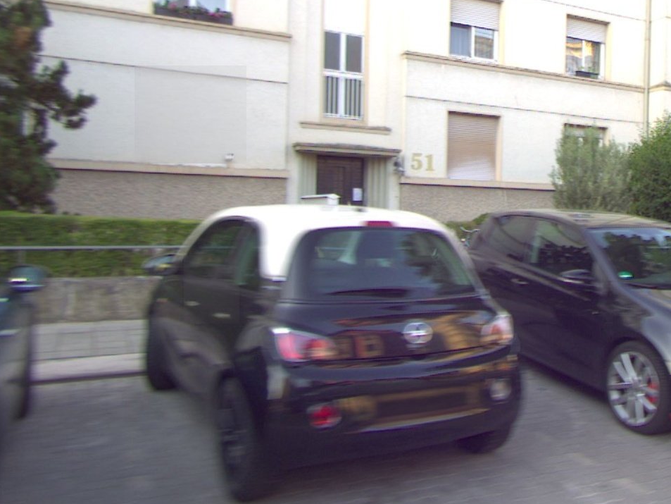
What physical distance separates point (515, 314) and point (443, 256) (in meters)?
0.56

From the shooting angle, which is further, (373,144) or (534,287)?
(373,144)

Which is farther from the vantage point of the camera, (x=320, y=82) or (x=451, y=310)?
(x=320, y=82)

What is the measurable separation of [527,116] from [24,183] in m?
12.4

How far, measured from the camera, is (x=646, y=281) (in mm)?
4891

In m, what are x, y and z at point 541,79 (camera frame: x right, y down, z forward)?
(5.73, -4.64, 18.56)

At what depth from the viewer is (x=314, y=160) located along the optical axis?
17.3 metres

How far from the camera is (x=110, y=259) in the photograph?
8.91 metres

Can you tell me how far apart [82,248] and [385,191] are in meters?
9.62

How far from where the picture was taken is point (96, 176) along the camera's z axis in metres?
15.3

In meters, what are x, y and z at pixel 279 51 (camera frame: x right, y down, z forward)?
(-1.23, -4.41, 16.24)

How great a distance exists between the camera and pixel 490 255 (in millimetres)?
4018

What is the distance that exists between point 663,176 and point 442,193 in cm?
569

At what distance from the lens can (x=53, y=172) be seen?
13.1 m

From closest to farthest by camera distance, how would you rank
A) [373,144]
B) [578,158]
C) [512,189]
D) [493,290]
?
[493,290] < [578,158] < [373,144] < [512,189]

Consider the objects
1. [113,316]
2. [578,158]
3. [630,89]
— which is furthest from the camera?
[630,89]

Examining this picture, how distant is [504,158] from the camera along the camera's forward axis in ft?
60.1

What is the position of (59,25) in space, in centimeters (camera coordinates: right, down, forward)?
(-531, -431, 1489)

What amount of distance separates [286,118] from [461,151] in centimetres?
469

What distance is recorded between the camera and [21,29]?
33.1ft

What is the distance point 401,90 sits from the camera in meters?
17.3

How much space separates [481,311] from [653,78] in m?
18.6
